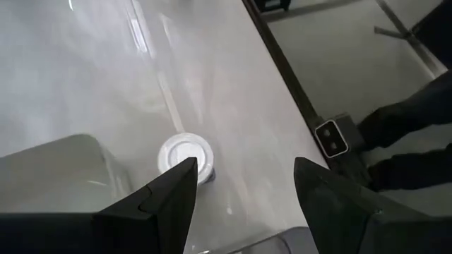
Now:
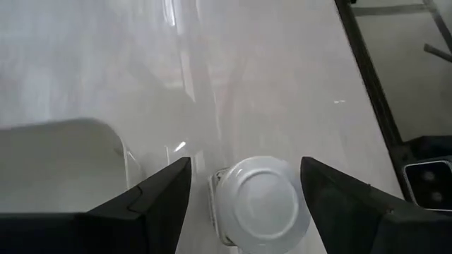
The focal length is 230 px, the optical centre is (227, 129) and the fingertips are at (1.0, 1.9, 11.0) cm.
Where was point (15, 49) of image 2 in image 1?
[10, 94]
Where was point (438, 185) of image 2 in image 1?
[333, 138]
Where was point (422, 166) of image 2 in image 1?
[323, 126]
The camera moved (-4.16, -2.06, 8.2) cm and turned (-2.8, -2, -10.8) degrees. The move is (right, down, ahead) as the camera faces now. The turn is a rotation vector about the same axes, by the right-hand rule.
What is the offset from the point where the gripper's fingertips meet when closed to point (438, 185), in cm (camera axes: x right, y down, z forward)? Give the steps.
Match in image 1: (333, 138)
Lens distortion: small
Without the rotation = (333, 138) rotated by (2.8, 2, 10.8) degrees = (340, 148)
Shift in x = 340 − 438 = -98 px
Pixels from centre = 340 − 227 = 113 px
Depth = (focal length × move right − pixels from centre × move ahead) / shift = (230 × (-4.16) − 113 × 8.2) / (-98) = (-956.8 − 926.6) / (-98) = -1883.4 / (-98) = 19.2 cm
Right of the camera ≈ 17.8 cm
Down from the camera ≈ 4.8 cm
From the fingertips = (right, down, depth) − fingertips = (17.8, 4.8, 19.2) − (1.0, 1.9, 11.0) = (16.8, 2.9, 8.2) cm
Would the fingertips close on that exact spot? no
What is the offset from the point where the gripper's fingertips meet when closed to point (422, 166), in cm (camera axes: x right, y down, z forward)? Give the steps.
Match in image 1: (323, 126)
Lens distortion: small
Without the rotation = (323, 126) rotated by (2.8, 2, 10.8) degrees = (332, 134)
Shift in x = 332 − 422 = -90 px
Pixels from centre = 332 − 227 = 105 px
Depth = (focal length × move right − pixels from centre × move ahead) / shift = (230 × (-4.16) − 105 × 8.2) / (-90) = (-956.8 − 861) / (-90) = -1817.8 / (-90) = 20.2 cm
Right of the camera ≈ 17.4 cm
Down from the camera ≈ 3.3 cm
From the fingertips = (right, down, depth) − fingertips = (17.4, 3.3, 20.2) − (1.0, 1.9, 11.0) = (16.4, 1.4, 9.2) cm
Would the fingertips close on that exact spot? no
